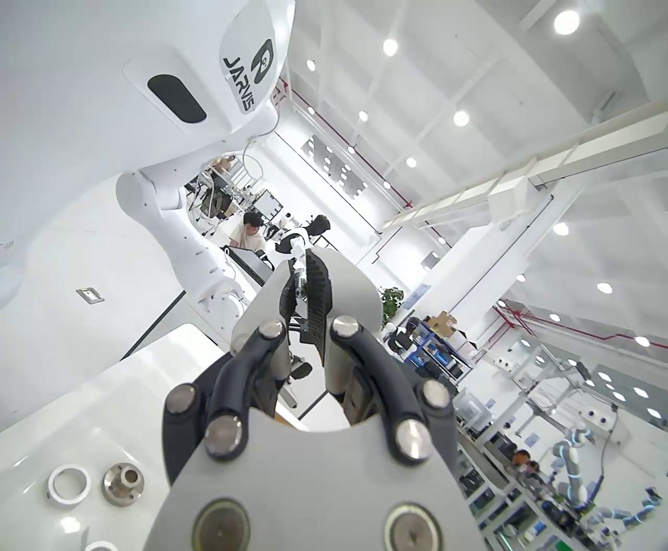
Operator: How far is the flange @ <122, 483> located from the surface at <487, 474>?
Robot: 4.2m
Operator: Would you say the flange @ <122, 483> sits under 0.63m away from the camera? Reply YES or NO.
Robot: YES
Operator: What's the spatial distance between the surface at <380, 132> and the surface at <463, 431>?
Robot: 6.4m
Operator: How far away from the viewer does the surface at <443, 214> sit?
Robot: 5.8m
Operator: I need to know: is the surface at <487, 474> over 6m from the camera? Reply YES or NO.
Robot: NO
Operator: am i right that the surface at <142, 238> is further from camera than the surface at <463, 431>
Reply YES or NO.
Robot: NO
